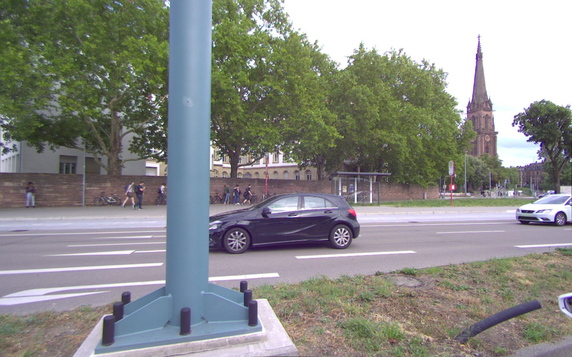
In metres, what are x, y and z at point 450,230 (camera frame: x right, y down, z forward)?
(5.99, 1.76, 10.81)

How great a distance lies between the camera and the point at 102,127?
88.1 feet

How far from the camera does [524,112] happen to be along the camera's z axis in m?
33.7

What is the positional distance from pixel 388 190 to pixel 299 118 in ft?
73.9

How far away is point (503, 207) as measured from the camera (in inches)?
838

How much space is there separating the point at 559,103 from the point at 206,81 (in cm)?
4213

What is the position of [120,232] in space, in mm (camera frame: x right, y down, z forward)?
(-6096, 1824, 10682)

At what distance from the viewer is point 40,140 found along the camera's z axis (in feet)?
75.2

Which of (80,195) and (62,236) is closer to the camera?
(62,236)

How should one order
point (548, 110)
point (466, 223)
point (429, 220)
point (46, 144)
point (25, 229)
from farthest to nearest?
point (548, 110) > point (46, 144) > point (429, 220) > point (466, 223) > point (25, 229)

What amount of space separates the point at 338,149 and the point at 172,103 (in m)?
34.2

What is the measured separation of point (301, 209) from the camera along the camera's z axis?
7245 mm

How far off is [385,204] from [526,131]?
23.0 m

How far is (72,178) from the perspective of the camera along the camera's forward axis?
20.4 meters

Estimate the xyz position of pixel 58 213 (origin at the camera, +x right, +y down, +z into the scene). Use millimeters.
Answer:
(-11954, 1640, 15262)

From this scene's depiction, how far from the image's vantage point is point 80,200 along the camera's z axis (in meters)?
20.6

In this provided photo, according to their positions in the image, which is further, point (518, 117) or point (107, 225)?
point (518, 117)

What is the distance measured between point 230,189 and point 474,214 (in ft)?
59.7

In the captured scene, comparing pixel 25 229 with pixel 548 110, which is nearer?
pixel 25 229

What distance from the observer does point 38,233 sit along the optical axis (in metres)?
10.4

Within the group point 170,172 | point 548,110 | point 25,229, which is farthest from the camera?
point 548,110

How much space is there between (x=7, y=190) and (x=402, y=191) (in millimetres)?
42734

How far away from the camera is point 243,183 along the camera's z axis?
2663 centimetres
